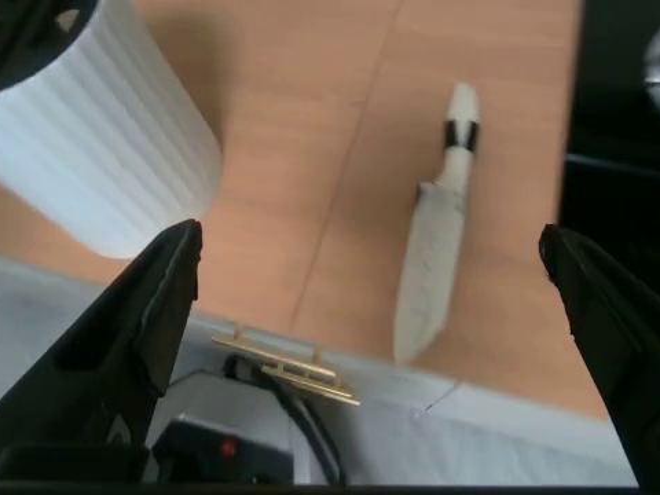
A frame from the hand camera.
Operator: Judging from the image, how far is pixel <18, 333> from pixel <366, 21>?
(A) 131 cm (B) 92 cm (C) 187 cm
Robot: (A) 131 cm
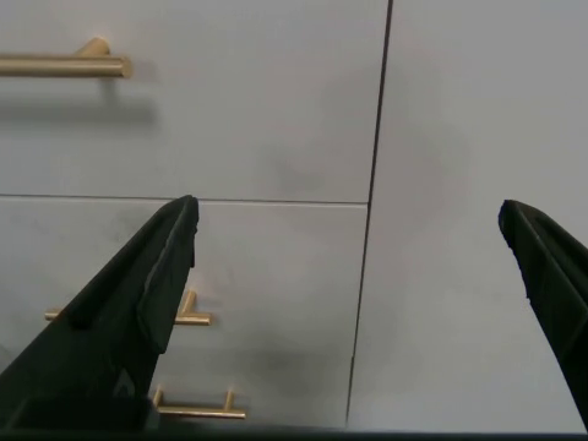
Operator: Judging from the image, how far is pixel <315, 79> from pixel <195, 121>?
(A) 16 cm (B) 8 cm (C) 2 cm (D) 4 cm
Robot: (B) 8 cm
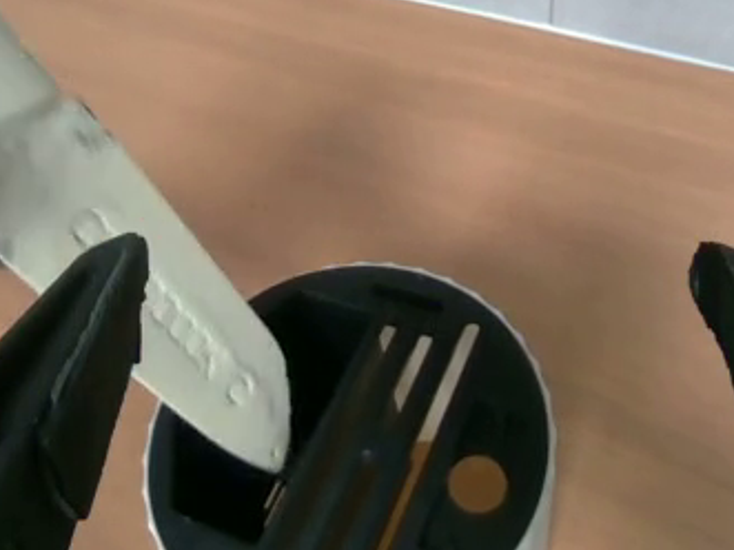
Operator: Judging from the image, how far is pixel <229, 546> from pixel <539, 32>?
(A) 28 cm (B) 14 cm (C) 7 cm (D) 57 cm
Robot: (D) 57 cm
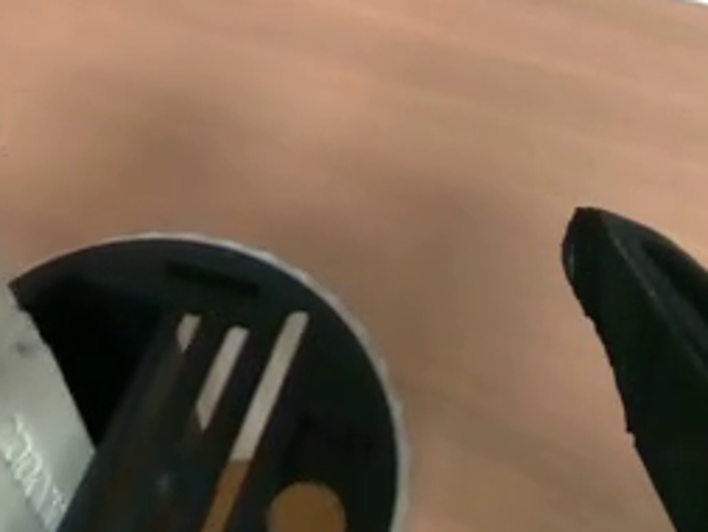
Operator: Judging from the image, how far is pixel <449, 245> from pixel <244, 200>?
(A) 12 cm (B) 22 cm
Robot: (A) 12 cm
